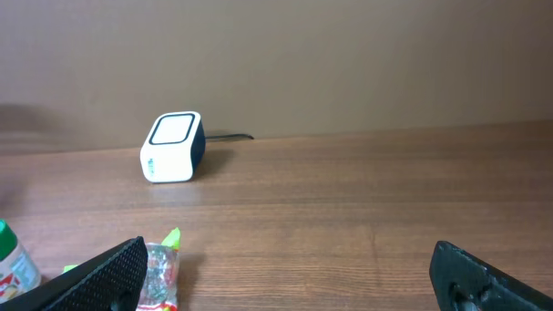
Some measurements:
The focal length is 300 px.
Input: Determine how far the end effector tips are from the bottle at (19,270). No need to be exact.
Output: approx 14 inches
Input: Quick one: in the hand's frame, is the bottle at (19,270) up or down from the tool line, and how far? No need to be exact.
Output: down by 7 inches
